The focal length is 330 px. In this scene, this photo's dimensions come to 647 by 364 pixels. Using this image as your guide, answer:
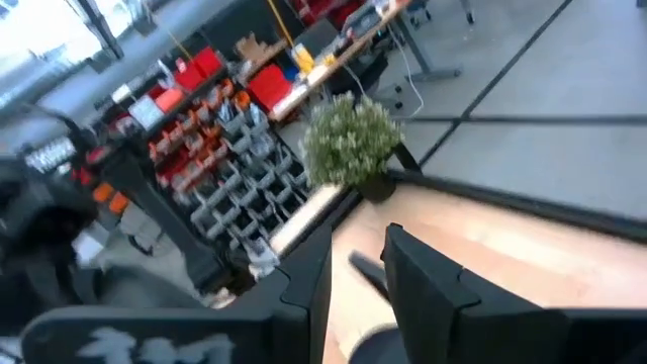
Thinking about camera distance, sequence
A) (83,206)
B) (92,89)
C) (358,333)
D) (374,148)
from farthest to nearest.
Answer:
1. (92,89)
2. (374,148)
3. (358,333)
4. (83,206)

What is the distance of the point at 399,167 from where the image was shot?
0.712m

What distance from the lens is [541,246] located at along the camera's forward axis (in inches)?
15.57

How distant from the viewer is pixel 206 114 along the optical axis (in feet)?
6.734

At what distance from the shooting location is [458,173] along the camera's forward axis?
1897 millimetres

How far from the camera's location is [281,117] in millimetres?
2268

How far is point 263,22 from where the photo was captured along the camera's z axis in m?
4.805

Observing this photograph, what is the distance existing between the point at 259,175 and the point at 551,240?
6.727 ft

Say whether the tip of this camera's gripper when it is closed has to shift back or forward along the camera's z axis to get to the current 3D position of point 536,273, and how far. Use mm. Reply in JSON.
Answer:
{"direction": "forward", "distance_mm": 267}

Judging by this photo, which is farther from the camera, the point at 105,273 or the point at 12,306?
the point at 105,273

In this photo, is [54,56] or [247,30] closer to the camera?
[54,56]

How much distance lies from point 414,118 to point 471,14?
1.706m

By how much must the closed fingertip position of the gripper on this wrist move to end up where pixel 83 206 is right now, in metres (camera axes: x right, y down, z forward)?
(-0.233, 0.002, 0.189)

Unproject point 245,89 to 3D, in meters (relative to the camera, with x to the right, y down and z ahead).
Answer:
(-0.555, -0.658, 2.268)

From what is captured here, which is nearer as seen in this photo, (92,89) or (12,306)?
(12,306)

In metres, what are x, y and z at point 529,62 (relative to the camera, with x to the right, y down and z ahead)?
(1.428, -0.853, 2.265)

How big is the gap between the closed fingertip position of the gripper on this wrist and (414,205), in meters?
0.505

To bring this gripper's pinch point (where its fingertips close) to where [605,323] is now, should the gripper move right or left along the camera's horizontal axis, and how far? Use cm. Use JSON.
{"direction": "right", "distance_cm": 1.9}

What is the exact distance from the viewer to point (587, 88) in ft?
5.729

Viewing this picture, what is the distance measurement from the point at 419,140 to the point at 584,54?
109.9 cm

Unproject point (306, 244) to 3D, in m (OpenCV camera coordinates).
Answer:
(-0.005, 0.016, 0.089)

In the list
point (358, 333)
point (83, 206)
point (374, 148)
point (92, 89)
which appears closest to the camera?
point (83, 206)

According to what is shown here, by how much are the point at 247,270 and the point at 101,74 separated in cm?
492.6

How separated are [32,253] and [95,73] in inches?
202.54

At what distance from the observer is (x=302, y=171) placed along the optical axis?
2398 mm

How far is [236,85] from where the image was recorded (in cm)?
216.8

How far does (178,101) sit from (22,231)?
1893 millimetres
